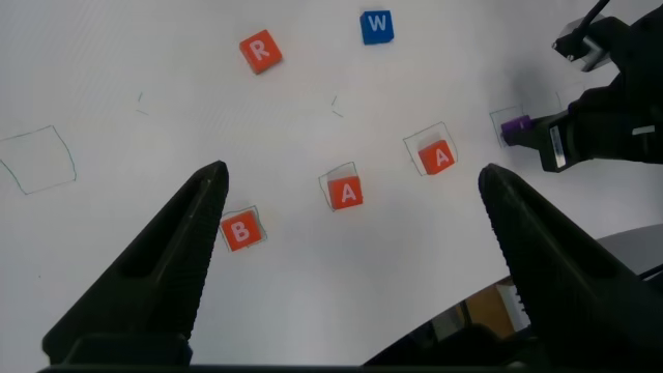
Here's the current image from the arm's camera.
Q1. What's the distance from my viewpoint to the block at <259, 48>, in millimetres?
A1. 314 mm

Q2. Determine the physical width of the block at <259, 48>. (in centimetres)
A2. 3.2 cm

